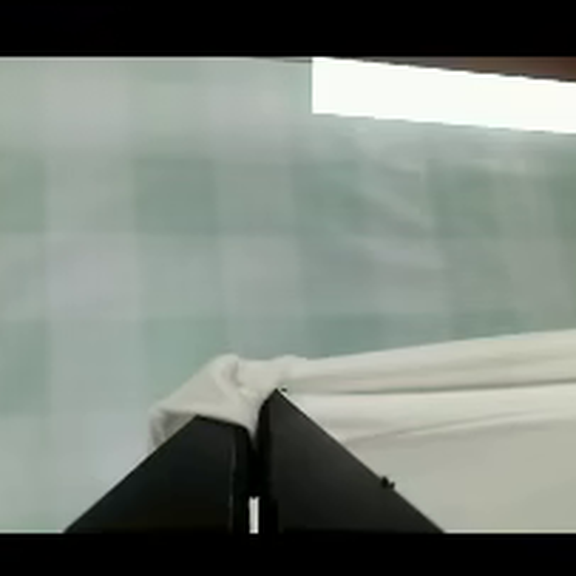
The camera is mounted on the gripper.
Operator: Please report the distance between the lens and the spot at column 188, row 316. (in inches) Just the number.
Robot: 11.9
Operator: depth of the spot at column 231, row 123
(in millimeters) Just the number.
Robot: 337
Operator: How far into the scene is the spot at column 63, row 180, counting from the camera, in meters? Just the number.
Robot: 0.303
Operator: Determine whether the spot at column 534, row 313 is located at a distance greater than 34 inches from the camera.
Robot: No.
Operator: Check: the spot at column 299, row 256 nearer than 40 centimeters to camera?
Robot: Yes.
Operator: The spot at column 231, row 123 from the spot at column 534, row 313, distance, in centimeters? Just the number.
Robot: 18.3
